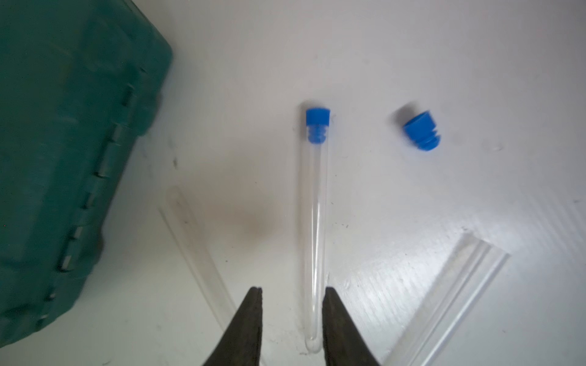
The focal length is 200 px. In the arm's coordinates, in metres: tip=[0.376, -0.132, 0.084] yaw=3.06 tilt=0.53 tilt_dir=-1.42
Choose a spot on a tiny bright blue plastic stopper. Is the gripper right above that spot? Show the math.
Tiny bright blue plastic stopper: at (318, 123)
Spot straight below the gripper: (302, 258)
Error right in the picture ~ 0.013 m
Error up in the picture ~ 0.087 m
Picture right, in the arm's axes = (cos(yaw), sin(yaw)) = (cos(3.06), sin(3.06)) = (-0.997, 0.082)
Picture up, in the arm's axes = (-sin(yaw), cos(yaw)) = (-0.082, -0.997)
Move = error right * picture right + error up * picture up = 0.013 * (-0.997, 0.082) + 0.087 * (-0.082, -0.997) = (-0.020, -0.086) m
New position = tip + move = (0.376, -0.132) + (-0.020, -0.086) = (0.356, -0.218) m
Distance to move = sqrt((-0.020)**2 + (-0.086)**2) = 0.088 m
Lined up (within 0.02 m)? 0.088 >= 0.02, so no
